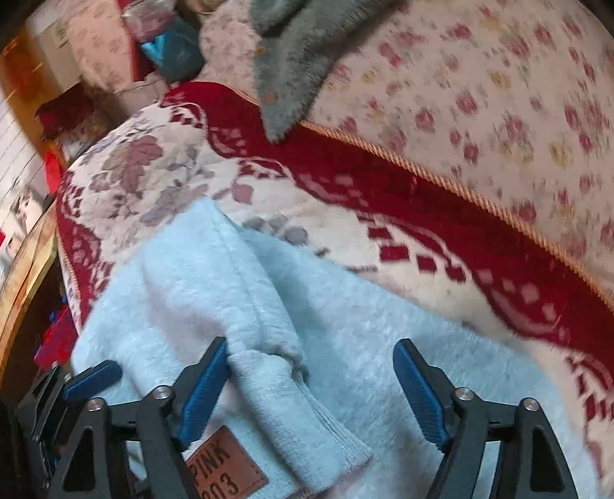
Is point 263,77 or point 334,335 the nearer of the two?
point 334,335

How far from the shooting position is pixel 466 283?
0.655ft

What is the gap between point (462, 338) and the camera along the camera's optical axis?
0.403ft

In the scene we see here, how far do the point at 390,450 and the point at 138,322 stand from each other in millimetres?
177

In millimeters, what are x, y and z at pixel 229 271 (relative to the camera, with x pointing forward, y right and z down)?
(133, -42, 11)

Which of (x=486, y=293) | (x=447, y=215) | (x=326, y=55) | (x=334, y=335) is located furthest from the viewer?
(x=326, y=55)

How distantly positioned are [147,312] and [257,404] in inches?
4.29

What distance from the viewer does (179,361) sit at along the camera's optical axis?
0.411ft

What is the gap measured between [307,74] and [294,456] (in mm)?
426

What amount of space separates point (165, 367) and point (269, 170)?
325mm

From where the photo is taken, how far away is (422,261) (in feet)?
0.728

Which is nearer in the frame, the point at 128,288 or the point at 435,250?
the point at 128,288

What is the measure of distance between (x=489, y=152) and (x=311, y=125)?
0.260 meters

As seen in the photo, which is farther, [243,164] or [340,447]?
[243,164]

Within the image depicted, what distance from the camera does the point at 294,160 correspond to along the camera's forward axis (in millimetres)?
383

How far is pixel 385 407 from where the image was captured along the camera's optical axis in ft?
0.359

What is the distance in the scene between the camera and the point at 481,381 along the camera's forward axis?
10.0 cm

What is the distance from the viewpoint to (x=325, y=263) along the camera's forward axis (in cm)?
16.9

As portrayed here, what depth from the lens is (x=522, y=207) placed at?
0.199 m

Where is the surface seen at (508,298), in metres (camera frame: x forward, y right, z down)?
(0.181, 0.189, 0.041)

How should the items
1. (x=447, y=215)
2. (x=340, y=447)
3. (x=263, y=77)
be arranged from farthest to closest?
(x=263, y=77), (x=447, y=215), (x=340, y=447)

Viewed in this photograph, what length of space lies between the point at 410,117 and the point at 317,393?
307 millimetres

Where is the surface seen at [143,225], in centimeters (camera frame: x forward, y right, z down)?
(34.9, -26.4, -4.5)
